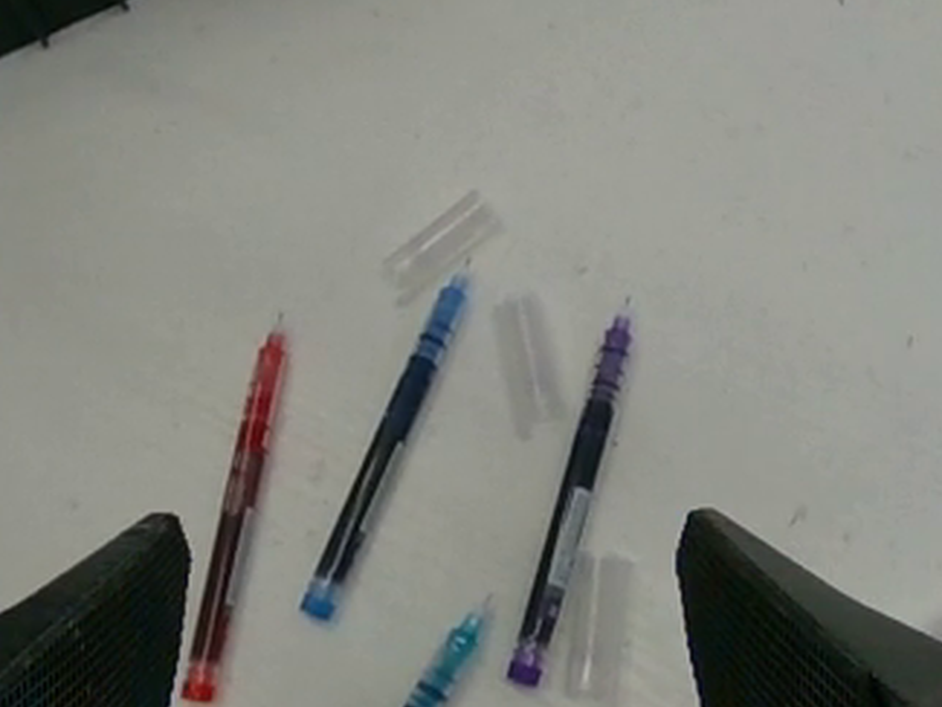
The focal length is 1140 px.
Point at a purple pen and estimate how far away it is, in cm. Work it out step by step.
Position in the image: (610, 366)
Opposite edges: (522, 685), (626, 317)
Apparent size = sqrt((626 - 522)^2 + (685 - 317)^2) = 382 px
Real size: about 11.6 cm
Depth = focal length * real size / apparent size = 1140 * 11.6 / 382 = 34.6 cm
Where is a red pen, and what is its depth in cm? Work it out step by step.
Position in the image: (262, 401)
Opposite edges: (197, 698), (278, 327)
Apparent size = sqrt((278 - 197)^2 + (698 - 327)^2) = 380 px
Real size: about 11.7 cm
Depth = focal length * real size / apparent size = 1140 * 11.7 / 380 = 35.1 cm
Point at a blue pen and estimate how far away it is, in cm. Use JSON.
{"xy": [430, 696], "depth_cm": 31.7}
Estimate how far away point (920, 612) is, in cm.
31.6
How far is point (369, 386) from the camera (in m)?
0.361
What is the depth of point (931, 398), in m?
0.338
